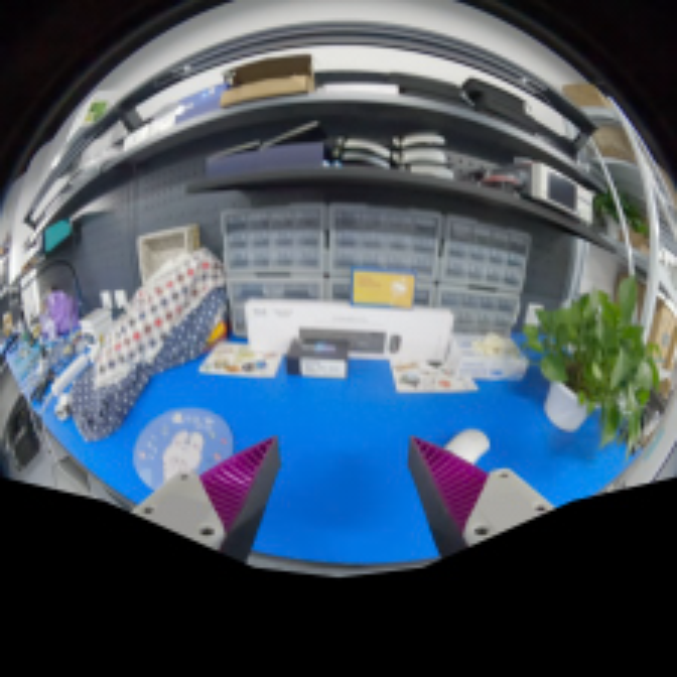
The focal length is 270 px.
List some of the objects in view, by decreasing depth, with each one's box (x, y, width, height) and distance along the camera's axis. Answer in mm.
sticker sheet: [199, 342, 82, 36]; 668 mm
clear plastic drawer cabinet: [221, 202, 105, 76]; 628 mm
sticker sheet: [390, 360, 88, 33]; 618 mm
clear plastic drawer cabinet: [329, 202, 112, 79]; 608 mm
yellow box: [354, 269, 60, 39]; 597 mm
small black box: [287, 338, 61, 40]; 592 mm
polka dot cloth: [94, 248, 130, 139]; 569 mm
purple object: [206, 142, 117, 36]; 462 mm
round blue mouse pad: [133, 408, 100, 82]; 403 mm
white computer mouse: [444, 429, 46, 33]; 381 mm

